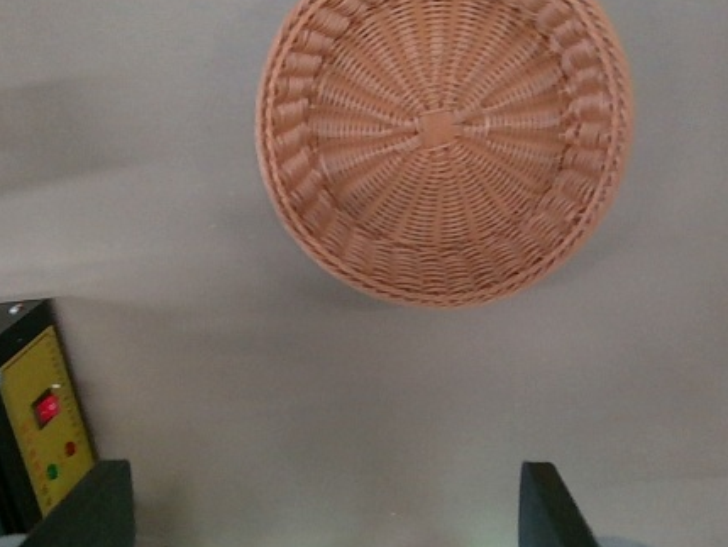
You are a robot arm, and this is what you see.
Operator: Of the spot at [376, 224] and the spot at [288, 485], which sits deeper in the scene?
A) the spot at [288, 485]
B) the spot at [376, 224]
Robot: A
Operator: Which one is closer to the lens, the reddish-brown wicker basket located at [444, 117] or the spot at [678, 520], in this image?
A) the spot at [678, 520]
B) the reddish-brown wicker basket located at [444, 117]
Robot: B
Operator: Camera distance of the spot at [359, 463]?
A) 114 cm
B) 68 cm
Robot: B
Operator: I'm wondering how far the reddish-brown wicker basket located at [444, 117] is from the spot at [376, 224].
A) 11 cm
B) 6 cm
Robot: A
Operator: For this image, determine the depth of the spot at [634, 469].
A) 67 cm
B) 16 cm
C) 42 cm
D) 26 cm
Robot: A
